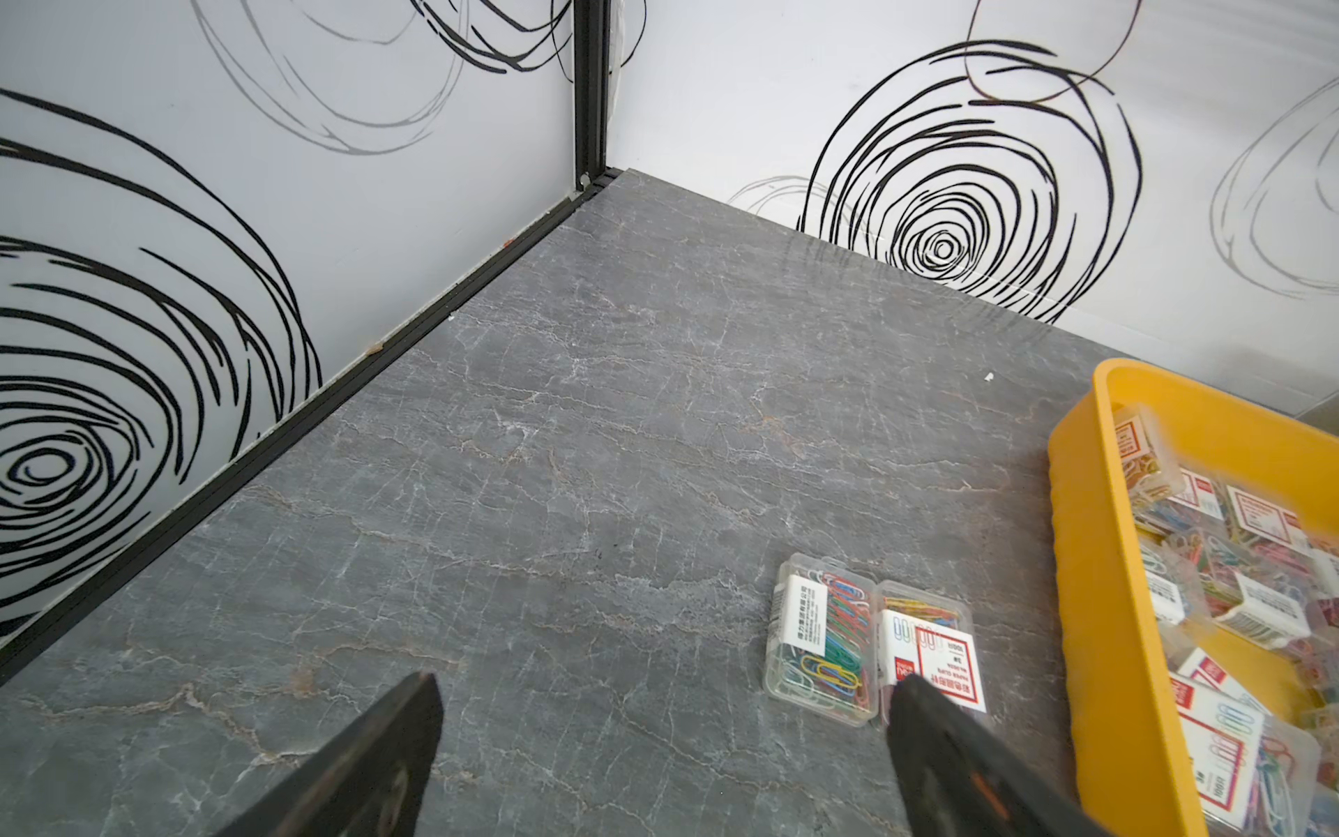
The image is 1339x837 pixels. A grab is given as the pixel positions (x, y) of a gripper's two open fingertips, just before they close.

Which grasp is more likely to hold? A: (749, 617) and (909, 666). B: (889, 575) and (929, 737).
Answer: B

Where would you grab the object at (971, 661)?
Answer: [[870, 754], [873, 575]]

